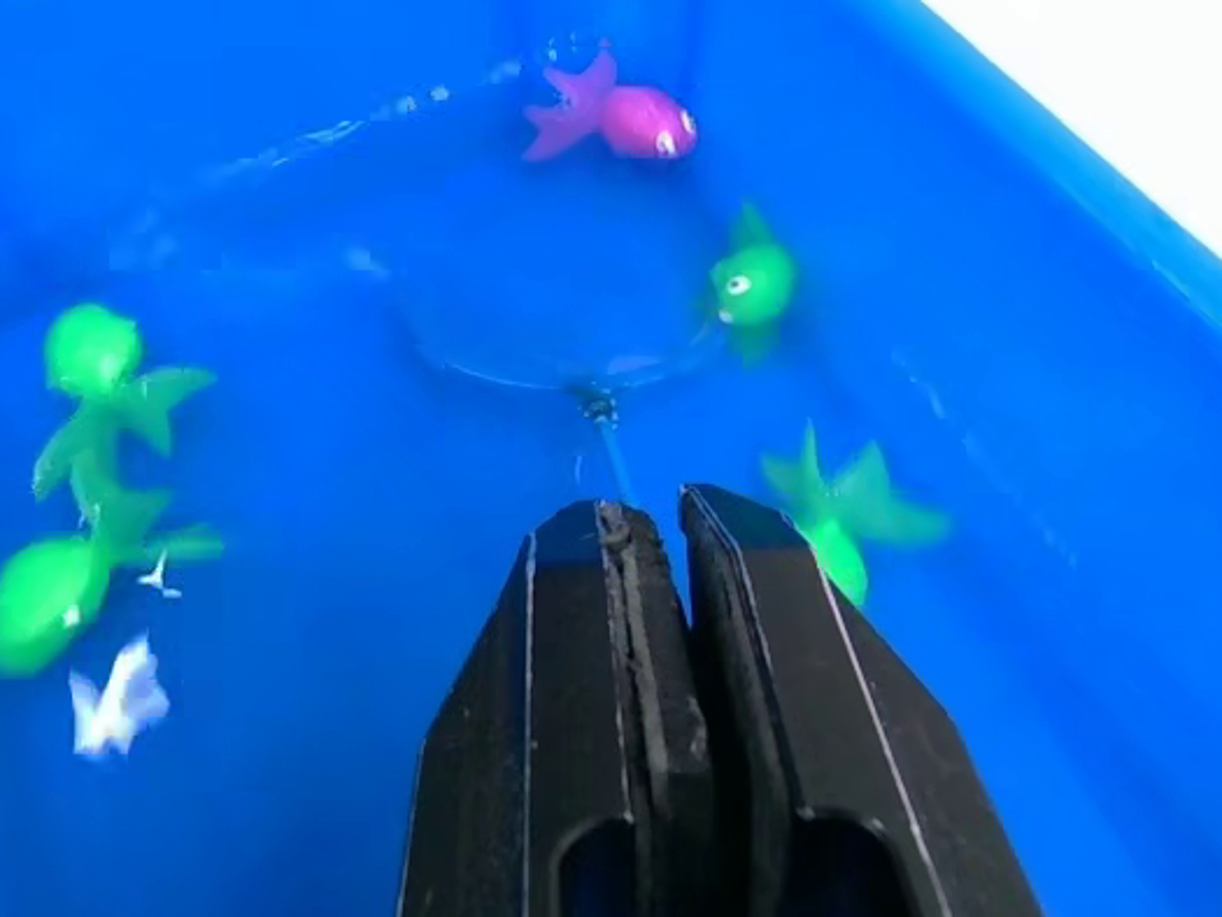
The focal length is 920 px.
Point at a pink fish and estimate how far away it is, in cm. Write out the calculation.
Pixel: (617, 115)
Edge pixels: (608, 52), (609, 147)
Size in pixels = √((609 - 608)² + (147 - 52)²) = 95 px
Actual size ≈ 2.0 cm
Depth = focal length × actual size / size in pixels = 920 × 2.0 / 95 = 19.4 cm
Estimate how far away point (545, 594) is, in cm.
7.2
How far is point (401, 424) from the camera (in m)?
0.170
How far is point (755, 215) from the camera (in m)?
0.184
